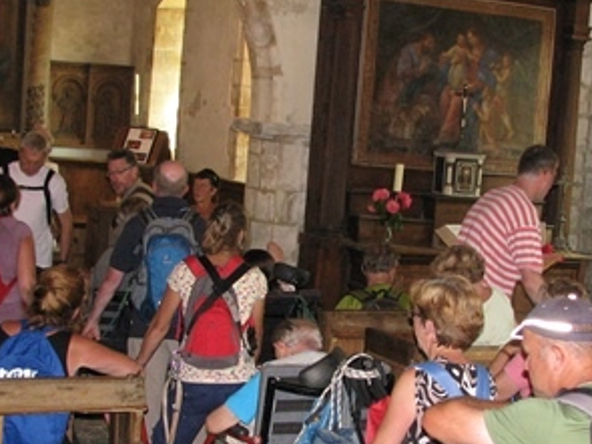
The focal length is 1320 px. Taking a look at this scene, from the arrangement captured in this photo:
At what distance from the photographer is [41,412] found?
476 centimetres

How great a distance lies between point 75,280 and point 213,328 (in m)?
0.86

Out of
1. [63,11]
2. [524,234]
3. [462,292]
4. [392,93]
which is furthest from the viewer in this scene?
[63,11]

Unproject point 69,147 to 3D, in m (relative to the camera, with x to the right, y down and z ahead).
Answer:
(-3.01, -0.98, 17.73)

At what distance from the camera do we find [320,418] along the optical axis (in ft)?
13.8

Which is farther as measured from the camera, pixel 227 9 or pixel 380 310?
pixel 227 9

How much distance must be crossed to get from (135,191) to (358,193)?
13.6 ft

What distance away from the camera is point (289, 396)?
4.89 metres

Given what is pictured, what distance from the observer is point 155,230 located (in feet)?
20.7

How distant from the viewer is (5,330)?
203 inches

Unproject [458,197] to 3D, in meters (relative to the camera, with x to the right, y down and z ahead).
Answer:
(1.39, -0.21, 11.24)

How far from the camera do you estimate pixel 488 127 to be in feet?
38.7

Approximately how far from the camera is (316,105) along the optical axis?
37.7 ft

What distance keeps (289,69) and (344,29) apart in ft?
2.48

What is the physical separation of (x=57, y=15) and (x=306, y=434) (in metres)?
14.7

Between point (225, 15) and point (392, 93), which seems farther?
point (225, 15)

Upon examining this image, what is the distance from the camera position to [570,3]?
38.7 ft

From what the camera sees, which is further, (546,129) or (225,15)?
(225,15)

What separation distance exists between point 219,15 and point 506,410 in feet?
42.5

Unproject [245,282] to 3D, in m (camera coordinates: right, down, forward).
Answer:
(-0.21, 0.26, 5.68)

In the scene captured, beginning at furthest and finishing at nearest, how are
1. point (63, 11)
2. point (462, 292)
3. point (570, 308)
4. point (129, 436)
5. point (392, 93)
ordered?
point (63, 11) > point (392, 93) > point (129, 436) > point (462, 292) > point (570, 308)

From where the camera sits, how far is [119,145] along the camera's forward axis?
16981 mm

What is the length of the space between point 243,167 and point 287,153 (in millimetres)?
3440
